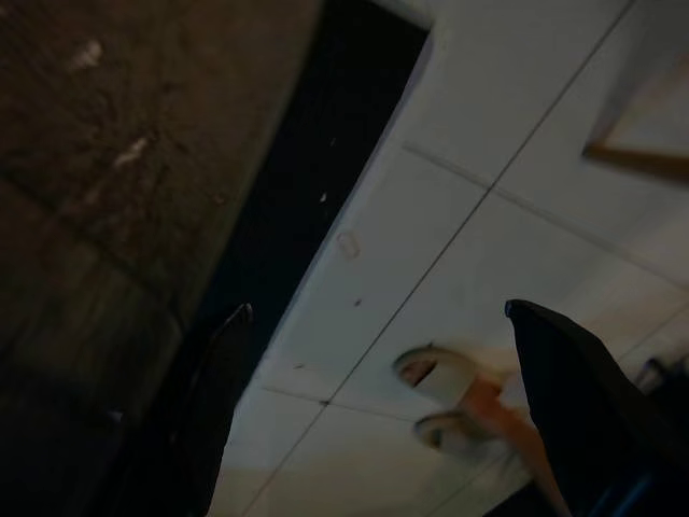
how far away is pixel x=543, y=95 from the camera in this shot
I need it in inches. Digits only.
28.5

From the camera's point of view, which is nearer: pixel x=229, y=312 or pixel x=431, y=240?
pixel x=229, y=312

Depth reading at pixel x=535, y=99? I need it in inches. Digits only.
28.6

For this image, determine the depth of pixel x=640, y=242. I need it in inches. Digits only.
36.0

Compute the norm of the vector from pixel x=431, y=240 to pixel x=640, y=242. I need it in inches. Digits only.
17.6

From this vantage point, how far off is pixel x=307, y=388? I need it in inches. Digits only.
40.0

